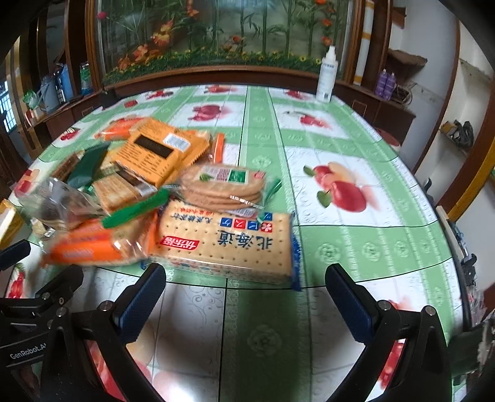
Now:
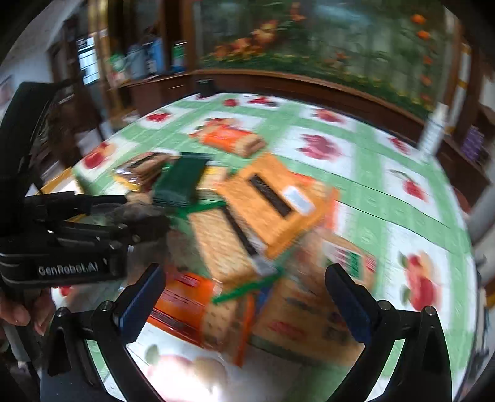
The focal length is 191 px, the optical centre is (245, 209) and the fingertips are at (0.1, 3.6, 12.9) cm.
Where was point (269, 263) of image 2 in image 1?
[150, 186]
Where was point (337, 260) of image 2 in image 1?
[220, 177]
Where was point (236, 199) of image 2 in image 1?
[126, 159]
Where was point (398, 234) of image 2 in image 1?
[298, 154]
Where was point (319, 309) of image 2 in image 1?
[209, 219]
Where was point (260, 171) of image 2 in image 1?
[144, 132]
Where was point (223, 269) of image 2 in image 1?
[111, 199]
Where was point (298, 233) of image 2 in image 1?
[181, 167]
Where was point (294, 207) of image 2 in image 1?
[173, 147]
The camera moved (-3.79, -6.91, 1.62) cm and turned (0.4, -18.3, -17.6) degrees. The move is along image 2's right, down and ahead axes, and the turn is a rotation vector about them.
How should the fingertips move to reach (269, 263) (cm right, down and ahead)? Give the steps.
Match in image 1: (150, 186)
Lens distortion: small
Without the rotation = (150, 186) rotated by (-0.4, 18.3, 17.6) degrees = (227, 173)
Disparity in y = 173 - 263 = -90 px
Pixels from centre = 173 - 209 = -36 px
Depth = (focal length * move down - pixels from centre * move ahead) / disparity = (191 * (-6.91) - (-36) * 1.62) / (-90) = (-1319.81 - (-58.32)) / (-90) = -1261.49 / (-90) = 14.0 cm
Right of the camera: about 1.8 cm
Down from the camera: about 4.2 cm
Offset = (right, down, depth) - fingertips = (1.8, 4.2, 14.0) - (0.1, 3.6, 12.9) = (1.7, 0.6, 1.1) cm
Between the fingers? maybe
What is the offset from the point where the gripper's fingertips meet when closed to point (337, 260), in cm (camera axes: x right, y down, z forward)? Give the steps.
Match in image 1: (220, 177)
Lens distortion: too large to triangulate
Depth: about 14.1 cm
Right of the camera: about 7.6 cm
Down from the camera: about 4.3 cm
Offset = (right, down, depth) - fingertips = (7.6, 4.3, 14.1) - (0.1, 3.6, 12.9) = (7.5, 0.7, 1.2) cm
Between the fingers? no
